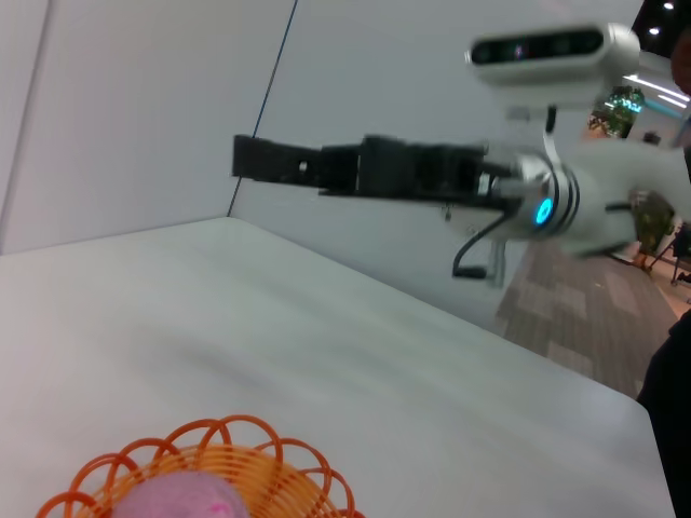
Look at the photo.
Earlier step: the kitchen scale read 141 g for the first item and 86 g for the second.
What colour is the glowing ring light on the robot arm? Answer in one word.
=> Blue
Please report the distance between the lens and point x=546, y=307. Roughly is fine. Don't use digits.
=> three hundred thirty-seven centimetres
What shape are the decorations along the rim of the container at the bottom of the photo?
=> They are rounded, overlapping loops.
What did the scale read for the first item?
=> 141 g
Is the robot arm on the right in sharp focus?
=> No, it's blurry.
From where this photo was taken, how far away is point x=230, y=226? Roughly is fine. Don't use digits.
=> eighty-five centimetres
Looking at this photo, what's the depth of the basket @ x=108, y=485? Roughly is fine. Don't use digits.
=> twenty-nine centimetres
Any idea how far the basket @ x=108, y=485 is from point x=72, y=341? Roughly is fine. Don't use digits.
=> nineteen centimetres
